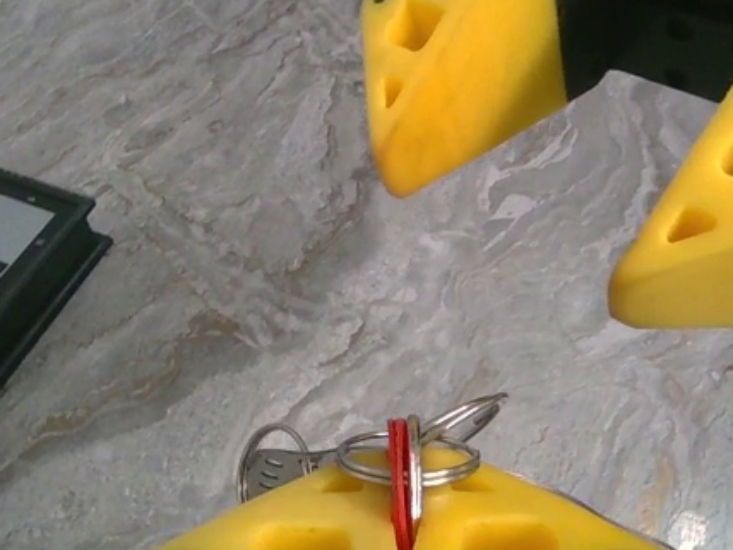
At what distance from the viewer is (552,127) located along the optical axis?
526mm

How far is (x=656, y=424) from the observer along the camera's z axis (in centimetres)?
38.7

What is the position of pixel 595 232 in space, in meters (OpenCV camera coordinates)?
(0.161, -0.030, 0.467)

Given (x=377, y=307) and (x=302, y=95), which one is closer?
(x=377, y=307)

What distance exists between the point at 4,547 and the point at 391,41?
0.338 m

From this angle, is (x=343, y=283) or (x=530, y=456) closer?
(x=530, y=456)

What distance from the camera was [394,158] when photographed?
127 millimetres

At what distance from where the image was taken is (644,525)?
13.99 inches

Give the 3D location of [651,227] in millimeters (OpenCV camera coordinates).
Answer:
(40, -7, 93)

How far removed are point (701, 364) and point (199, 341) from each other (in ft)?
1.012

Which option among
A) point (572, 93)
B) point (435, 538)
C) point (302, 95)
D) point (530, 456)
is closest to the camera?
point (435, 538)

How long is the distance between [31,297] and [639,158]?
0.434 meters

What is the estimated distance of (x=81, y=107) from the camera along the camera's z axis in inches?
20.75

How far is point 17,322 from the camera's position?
0.395 metres

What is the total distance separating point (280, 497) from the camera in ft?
0.257

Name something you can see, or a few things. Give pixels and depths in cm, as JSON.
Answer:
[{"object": "keys", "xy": [401, 490], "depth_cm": 7.4}]

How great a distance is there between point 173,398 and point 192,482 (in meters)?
0.051

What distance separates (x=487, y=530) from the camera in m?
0.072
